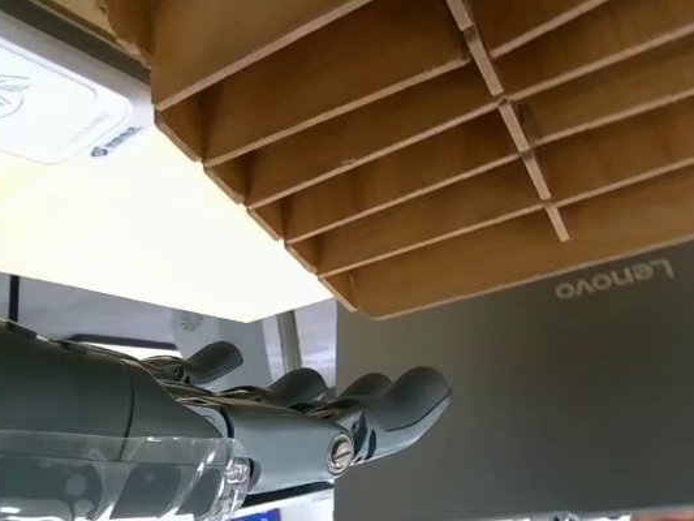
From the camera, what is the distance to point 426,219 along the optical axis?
0.759 ft

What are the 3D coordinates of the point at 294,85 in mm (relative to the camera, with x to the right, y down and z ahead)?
(-18, -61, 194)

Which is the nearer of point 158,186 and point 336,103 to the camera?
point 336,103

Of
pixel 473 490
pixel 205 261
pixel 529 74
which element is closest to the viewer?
pixel 529 74

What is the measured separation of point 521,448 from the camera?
0.301 metres

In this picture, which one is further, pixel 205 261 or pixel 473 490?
pixel 205 261

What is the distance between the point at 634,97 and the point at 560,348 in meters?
0.173

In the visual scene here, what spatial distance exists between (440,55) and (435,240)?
8.0 cm

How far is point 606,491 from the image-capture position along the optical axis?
0.274 meters

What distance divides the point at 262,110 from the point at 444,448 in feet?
0.711

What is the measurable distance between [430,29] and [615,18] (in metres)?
0.053

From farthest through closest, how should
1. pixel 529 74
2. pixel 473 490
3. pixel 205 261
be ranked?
pixel 205 261, pixel 473 490, pixel 529 74

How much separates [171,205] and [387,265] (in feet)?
0.736

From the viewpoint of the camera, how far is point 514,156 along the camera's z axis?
20.0cm

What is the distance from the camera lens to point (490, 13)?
172mm

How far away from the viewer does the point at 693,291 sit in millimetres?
308

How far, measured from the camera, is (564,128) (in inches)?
7.47

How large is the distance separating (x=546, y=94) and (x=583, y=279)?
0.173 m

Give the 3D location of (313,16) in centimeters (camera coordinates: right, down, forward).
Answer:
(-1.0, -7.1, 15.9)

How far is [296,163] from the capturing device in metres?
0.211

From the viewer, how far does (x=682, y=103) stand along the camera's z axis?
20.0 cm

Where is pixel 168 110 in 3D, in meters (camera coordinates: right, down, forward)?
(-0.063, -0.053, 0.192)
